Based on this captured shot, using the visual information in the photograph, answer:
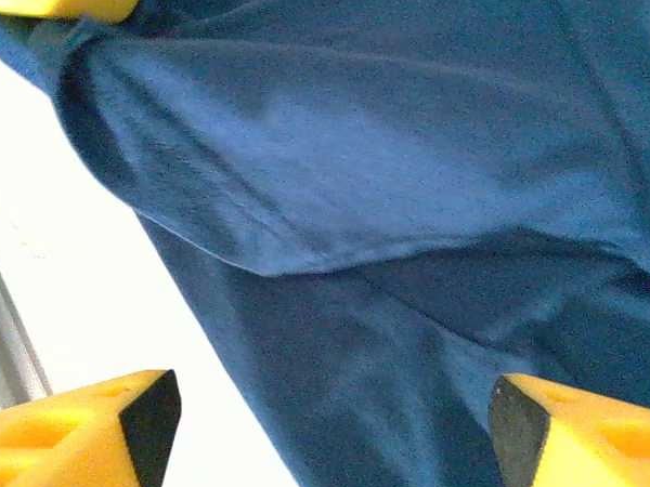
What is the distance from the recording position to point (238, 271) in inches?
6.95

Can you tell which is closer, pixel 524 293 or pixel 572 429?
pixel 572 429

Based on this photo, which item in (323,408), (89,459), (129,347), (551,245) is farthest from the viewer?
(129,347)

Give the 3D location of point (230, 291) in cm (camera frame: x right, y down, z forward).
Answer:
(-4.0, 2.0, 17.8)

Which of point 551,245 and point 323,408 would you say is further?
point 323,408

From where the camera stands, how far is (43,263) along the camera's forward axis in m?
0.218

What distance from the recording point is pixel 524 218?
0.131 metres

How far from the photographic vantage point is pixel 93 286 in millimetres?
207

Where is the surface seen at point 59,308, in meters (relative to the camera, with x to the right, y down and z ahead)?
(-0.131, 0.032, 0.209)

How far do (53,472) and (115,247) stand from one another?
168 mm

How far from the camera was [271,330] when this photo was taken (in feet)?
0.560

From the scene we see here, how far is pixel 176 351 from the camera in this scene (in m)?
0.186

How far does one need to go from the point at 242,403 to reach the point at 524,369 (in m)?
0.108

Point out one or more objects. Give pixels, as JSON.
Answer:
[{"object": "navy cloth", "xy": [395, 176]}]

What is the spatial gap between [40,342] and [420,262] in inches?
7.35

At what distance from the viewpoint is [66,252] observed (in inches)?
8.50

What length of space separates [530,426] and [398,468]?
81 mm

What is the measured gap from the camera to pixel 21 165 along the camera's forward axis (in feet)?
0.784
